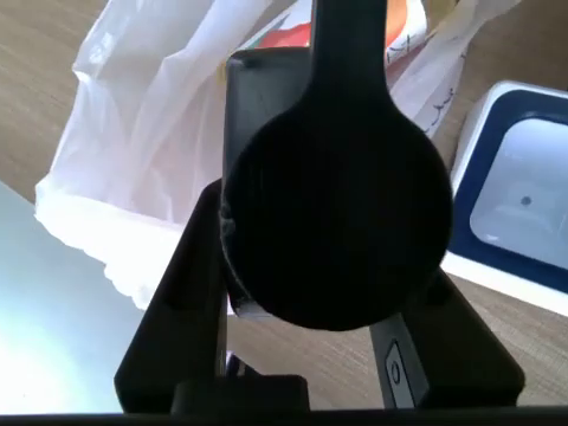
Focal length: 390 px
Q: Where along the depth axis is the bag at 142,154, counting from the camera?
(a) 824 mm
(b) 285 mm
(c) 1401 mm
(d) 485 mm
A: (b)
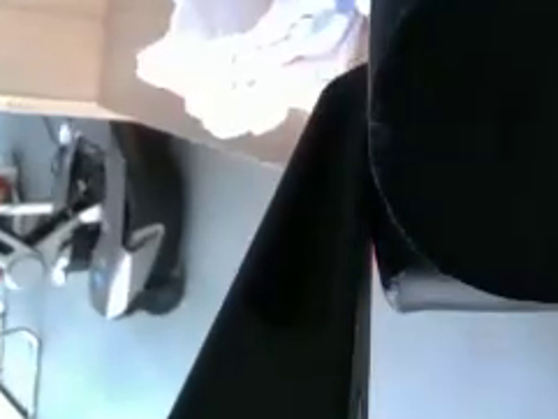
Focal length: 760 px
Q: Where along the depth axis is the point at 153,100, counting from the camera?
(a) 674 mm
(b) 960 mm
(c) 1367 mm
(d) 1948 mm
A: (b)
